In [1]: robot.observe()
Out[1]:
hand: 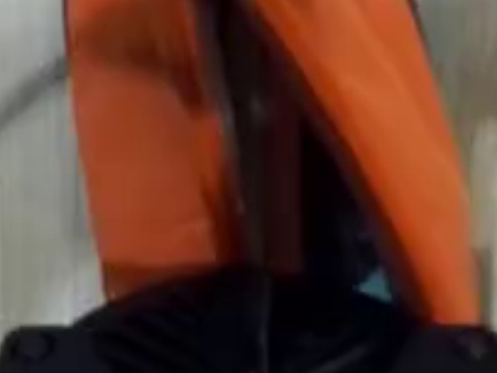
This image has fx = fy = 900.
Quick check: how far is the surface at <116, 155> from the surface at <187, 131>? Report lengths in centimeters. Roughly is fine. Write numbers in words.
two centimetres
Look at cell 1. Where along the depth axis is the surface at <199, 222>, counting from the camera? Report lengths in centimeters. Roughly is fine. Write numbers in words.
twenty centimetres
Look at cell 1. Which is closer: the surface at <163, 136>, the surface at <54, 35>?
the surface at <163, 136>
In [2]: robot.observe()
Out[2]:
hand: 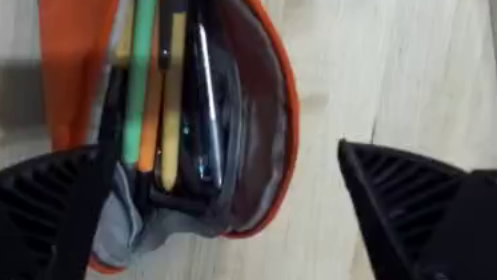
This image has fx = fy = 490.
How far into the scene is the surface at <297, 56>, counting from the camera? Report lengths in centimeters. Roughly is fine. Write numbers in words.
thirty-five centimetres
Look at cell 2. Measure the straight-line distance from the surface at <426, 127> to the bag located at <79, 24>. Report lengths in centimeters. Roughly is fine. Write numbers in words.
twenty-nine centimetres
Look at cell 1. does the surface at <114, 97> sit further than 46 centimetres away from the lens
no
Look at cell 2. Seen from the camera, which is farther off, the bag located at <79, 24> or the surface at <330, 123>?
the surface at <330, 123>
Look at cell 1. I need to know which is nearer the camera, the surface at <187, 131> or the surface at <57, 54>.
the surface at <187, 131>
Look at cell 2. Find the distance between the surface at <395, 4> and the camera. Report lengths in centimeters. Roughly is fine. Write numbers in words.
thirty-seven centimetres
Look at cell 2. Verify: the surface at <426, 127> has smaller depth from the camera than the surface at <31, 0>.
no
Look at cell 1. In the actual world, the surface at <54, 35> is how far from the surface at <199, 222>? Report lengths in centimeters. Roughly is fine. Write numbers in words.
ten centimetres
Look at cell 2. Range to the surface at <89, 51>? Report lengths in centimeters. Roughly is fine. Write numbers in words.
twenty-one centimetres
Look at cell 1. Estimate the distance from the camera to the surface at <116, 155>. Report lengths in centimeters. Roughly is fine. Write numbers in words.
twenty-one centimetres
